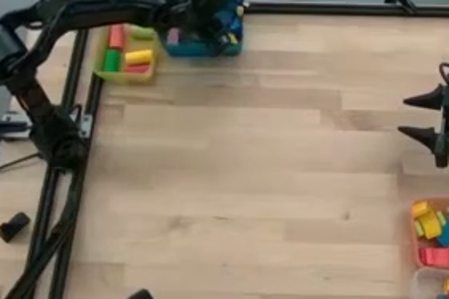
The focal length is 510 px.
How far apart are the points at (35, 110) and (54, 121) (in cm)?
6.3
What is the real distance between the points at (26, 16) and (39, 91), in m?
0.129
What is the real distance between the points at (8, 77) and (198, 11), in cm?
37.0
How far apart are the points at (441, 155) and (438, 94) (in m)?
0.130
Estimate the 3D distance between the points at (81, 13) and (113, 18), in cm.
6.0
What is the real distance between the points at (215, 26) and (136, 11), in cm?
23.2
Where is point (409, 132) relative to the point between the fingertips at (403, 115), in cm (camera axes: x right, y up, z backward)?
0.5, -3.2, 3.1
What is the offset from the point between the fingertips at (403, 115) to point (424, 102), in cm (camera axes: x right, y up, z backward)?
4.1, 2.5, -0.1
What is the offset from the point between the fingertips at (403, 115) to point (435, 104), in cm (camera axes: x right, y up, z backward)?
6.2, 2.2, 0.1
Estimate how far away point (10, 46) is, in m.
0.699
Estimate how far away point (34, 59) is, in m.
0.710
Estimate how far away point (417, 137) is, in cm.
95.7
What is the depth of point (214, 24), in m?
1.032
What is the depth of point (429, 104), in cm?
99.3
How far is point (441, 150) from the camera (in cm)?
88.9
